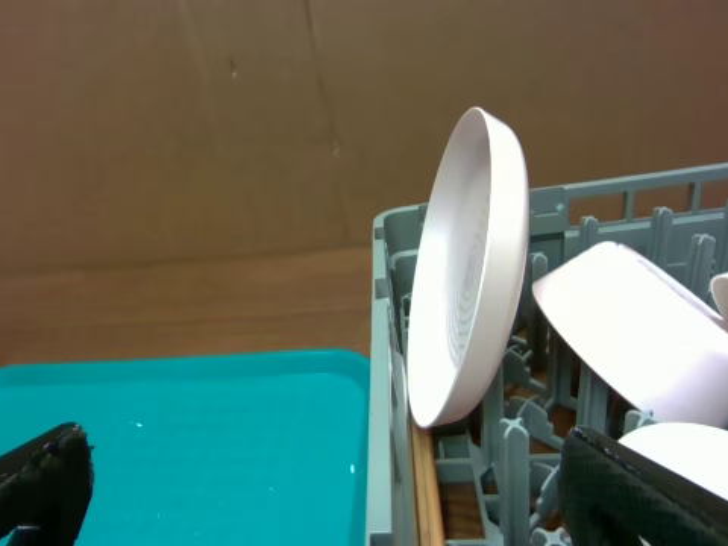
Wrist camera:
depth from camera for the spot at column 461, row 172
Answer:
34.5 cm
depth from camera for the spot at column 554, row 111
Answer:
54.3 cm
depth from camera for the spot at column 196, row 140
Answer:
60.2 cm
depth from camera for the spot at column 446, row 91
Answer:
54.5 cm
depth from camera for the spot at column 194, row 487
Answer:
31.8 cm
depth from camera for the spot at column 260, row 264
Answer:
63.7 cm
